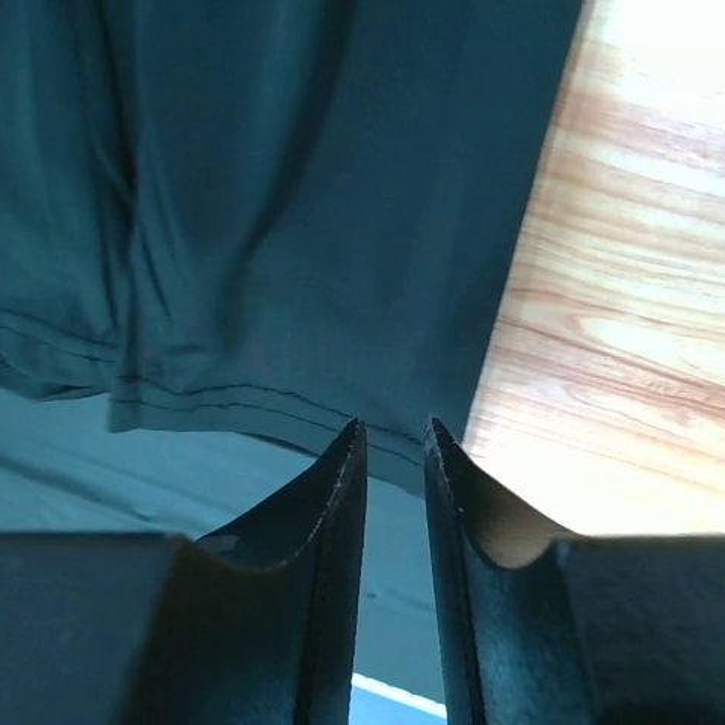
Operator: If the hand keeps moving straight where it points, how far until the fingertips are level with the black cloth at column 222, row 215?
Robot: Roughly 4.9 cm.
